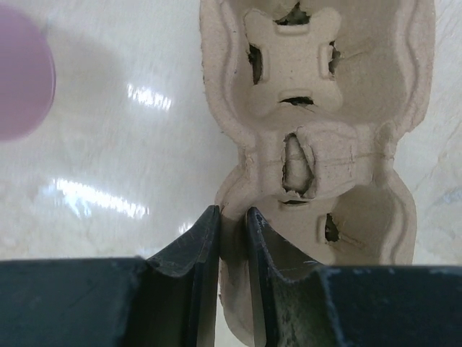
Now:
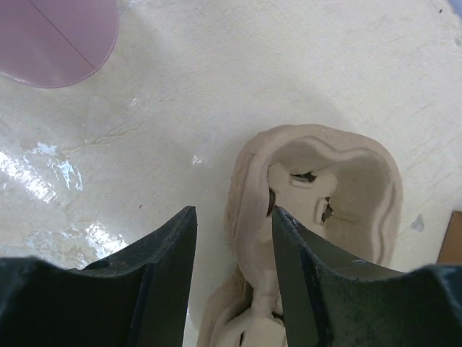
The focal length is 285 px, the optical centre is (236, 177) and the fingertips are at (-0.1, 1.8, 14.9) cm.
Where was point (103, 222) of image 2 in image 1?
[122, 236]
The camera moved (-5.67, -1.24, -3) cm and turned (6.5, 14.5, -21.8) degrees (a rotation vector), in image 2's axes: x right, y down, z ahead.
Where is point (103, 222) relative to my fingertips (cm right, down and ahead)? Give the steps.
Match in image 1: (122, 236)
Lens distortion: small
Without the rotation = (122, 236) rotated by (-6.5, -14.5, 21.8) degrees = (0, 211)
Shift in x = 0 - 103 = -103 px
Pixels from centre = 0 - 236 = -236 px
Depth = (focal length × move right - pixels from centre × move ahead) / shift = (285 × (-5.67) - (-236) × (-3)) / (-103) = (-1615.95 - 708) / (-103) = -2323.95 / (-103) = 22.6 cm
Right of the camera ≈ -10.7 cm
Down from the camera ≈ 3.5 cm
From the fingertips = (right, down, depth) - fingertips = (-10.7, 3.5, 22.6) - (-0.1, 1.8, 14.9) = (-10.6, 1.7, 7.7) cm
Between the fingers? no
